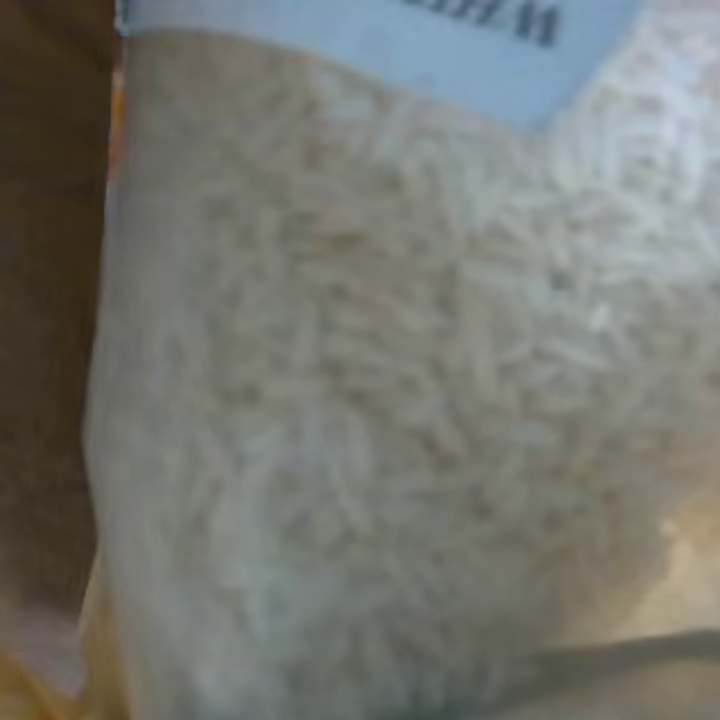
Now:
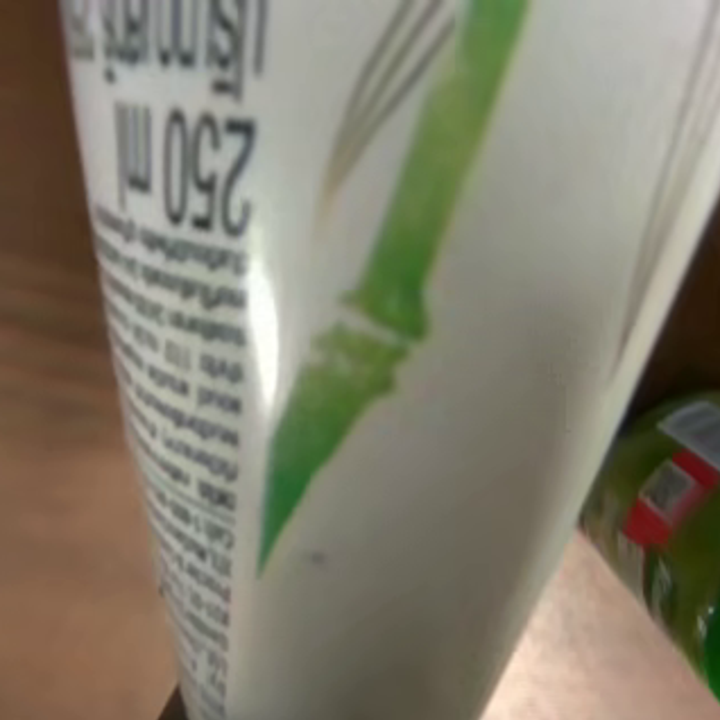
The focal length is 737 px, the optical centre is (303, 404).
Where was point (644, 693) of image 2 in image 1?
out of view
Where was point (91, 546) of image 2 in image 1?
out of view
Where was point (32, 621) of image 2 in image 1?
out of view
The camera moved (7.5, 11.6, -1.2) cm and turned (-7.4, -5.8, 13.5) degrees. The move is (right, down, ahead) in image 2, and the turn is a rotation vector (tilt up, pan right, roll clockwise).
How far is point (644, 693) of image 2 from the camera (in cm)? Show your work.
Same point in image 1: out of view, so can't triangulate
Estimated depth: about 24.9 cm
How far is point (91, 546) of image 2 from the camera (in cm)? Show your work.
Same point in image 1: out of view, so can't triangulate
Estimated depth: about 20.3 cm
